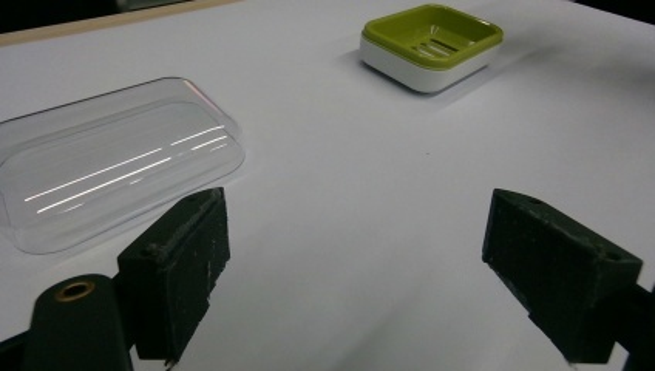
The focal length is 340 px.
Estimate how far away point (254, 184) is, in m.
0.214
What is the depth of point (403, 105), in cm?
28.9
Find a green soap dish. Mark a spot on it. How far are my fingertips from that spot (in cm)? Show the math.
Where the fingertips would meet: at (357, 204), depth ≈ 11.2 cm
Green soap dish: at (428, 44), depth ≈ 35.7 cm
Ahead = object depth - fingertip depth = 35.7 - 11.2 = 24.5 cm
Right of the fingertips ≈ 9.9 cm
Down from the fingertips ≈ -15.7 cm
Straight-line distance = √(ahead² + right² + down²) = √(24.5² + 9.9² + (-15.7)²) = 30.7 cm
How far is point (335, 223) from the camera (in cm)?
19.8
